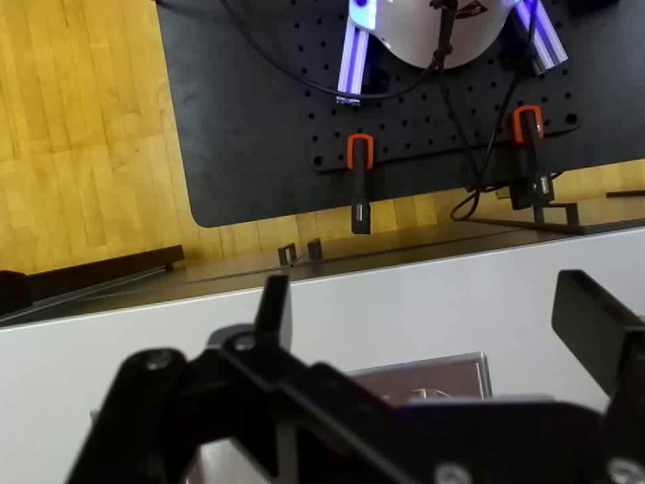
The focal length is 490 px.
I need to know: is the spot at [285, 429] over 5 centimetres from the camera? yep
Please determine how far apart the floor seen at [30, 134] and the spot at [623, 156] are. Looks like 161 centimetres.
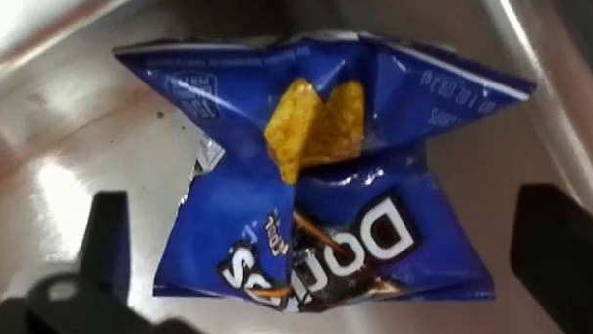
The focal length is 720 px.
I need to know: is the snack seen at [327, 182] over 8.8 centimetres from the camera? yep
Please determine how far apart the snack seen at [327, 182] and the spot at [476, 200] are. Looks like 10 centimetres.
